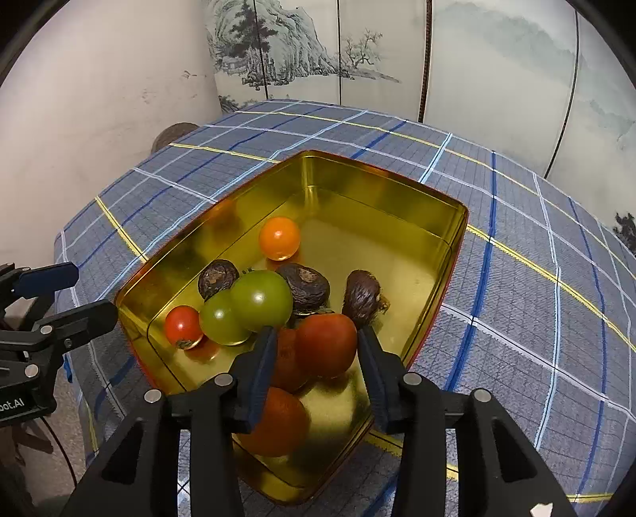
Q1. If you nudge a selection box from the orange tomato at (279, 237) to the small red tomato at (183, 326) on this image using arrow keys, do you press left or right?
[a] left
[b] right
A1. [a] left

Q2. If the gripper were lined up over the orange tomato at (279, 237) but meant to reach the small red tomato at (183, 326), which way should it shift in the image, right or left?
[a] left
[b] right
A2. [a] left

